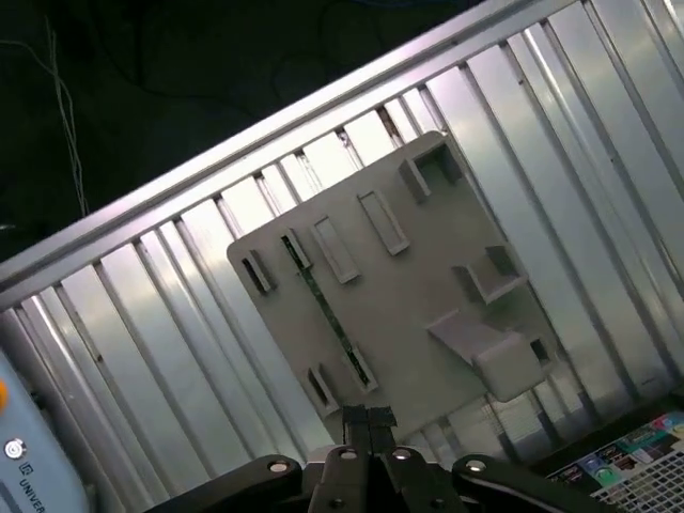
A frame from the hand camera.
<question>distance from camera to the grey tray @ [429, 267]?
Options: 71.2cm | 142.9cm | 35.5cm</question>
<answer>35.5cm</answer>
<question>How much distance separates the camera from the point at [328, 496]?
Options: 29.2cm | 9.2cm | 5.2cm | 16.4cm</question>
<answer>9.2cm</answer>
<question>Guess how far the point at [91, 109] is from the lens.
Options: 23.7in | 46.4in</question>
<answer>46.4in</answer>
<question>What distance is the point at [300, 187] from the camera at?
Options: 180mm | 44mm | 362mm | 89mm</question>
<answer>362mm</answer>
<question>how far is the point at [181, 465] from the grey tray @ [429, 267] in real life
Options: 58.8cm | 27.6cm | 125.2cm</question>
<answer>27.6cm</answer>
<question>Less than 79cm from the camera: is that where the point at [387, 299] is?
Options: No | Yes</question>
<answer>Yes</answer>
